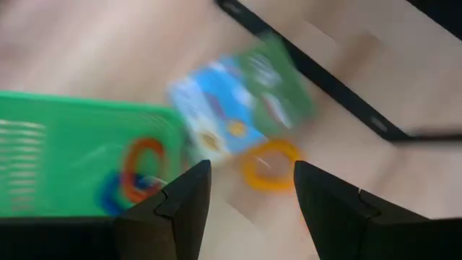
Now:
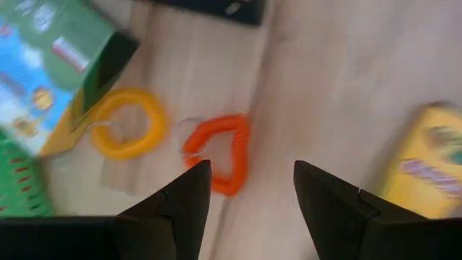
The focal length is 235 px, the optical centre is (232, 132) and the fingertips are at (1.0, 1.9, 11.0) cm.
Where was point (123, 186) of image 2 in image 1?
[244, 210]
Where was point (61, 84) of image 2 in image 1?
[256, 125]
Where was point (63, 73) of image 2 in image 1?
[263, 118]
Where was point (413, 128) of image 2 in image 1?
out of view
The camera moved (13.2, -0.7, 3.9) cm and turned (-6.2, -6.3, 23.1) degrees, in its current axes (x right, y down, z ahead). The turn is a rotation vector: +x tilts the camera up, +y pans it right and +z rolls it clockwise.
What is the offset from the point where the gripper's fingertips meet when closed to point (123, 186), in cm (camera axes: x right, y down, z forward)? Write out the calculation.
Match in image 1: (244, 210)
Lens distortion: small
Without the rotation = (244, 210) rotated by (6.2, 6.3, -23.1) degrees = (293, 169)
Parallax in x = 293 - 123 = 170 px
Pixels from centre = 293 - 232 = 61 px
Depth = (focal length * move right - pixels from centre * move ahead) / parallax = (235 * 13.2 - 61 * 3.9) / 170 = (3102 - 237.9) / 170 = 2864.1 / 170 = 16.8 cm
Right of the camera = (x - centre x) * depth / focal length = (123 - 232) * 16.8 / 235 = -7.8 cm
Down from the camera = (y - centre y) * depth / focal length = (186 - 132) * 16.8 / 235 = 3.9 cm
From the fingertips = (right, down, depth) - fingertips = (-7.8, 3.9, 16.8) - (1.0, 1.9, 11.0) = (-8.8, 2.0, 5.8) cm
Between the fingers? no
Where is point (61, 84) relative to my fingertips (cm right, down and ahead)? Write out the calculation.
Match in image 1: (256, 125)
Lens distortion: small
Without the rotation = (256, 125) rotated by (6.2, 6.3, -23.1) degrees = (272, 85)
Parallax in x = 272 - 61 = 211 px
Pixels from centre = 272 - 232 = 40 px
Depth = (focal length * move right - pixels from centre * move ahead) / parallax = (235 * 13.2 - 40 * 3.9) / 211 = (3102 - 156) / 211 = 2946 / 211 = 14.0 cm
Right of the camera ~ -10.4 cm
Down from the camera ~ -2.9 cm
From the fingertips = (right, down, depth) - fingertips = (-10.4, -2.9, 14.0) - (1.0, 1.9, 11.0) = (-11.4, -4.8, 3.0) cm
Between the fingers? no
